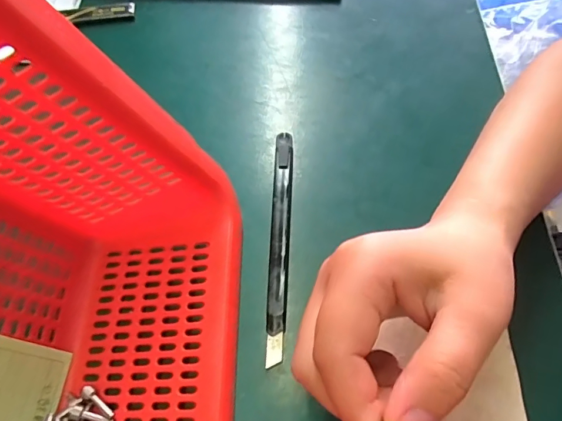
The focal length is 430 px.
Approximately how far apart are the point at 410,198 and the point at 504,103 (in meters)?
0.079

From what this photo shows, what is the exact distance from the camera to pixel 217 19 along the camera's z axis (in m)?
0.369

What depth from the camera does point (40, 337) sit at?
0.235 meters

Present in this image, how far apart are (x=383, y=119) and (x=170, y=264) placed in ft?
0.595

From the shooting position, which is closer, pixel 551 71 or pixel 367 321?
pixel 367 321

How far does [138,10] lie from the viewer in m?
0.377

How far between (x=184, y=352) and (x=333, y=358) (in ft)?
0.372

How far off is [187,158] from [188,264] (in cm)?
6.6

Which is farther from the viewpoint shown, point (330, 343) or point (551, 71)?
point (551, 71)

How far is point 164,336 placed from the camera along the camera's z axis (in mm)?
242

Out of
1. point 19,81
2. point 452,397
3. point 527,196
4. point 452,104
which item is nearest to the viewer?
point 452,397

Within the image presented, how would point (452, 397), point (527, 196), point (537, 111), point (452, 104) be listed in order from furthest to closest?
point (452, 104) > point (537, 111) > point (527, 196) > point (452, 397)

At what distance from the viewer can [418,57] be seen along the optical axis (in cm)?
33.5

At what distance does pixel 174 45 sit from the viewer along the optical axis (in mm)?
358

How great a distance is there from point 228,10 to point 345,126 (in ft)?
0.518

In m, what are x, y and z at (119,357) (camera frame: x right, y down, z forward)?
(-0.092, 0.084, 0.243)

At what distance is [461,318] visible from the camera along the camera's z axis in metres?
0.152

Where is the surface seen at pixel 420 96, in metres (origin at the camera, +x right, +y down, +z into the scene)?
(0.105, -0.086, 0.322)

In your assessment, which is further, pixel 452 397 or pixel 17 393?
pixel 17 393

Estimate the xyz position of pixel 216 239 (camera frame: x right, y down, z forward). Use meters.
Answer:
(-0.040, 0.018, 0.261)

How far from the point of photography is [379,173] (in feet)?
0.963

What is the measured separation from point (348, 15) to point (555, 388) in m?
0.308

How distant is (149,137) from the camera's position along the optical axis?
8.49 inches
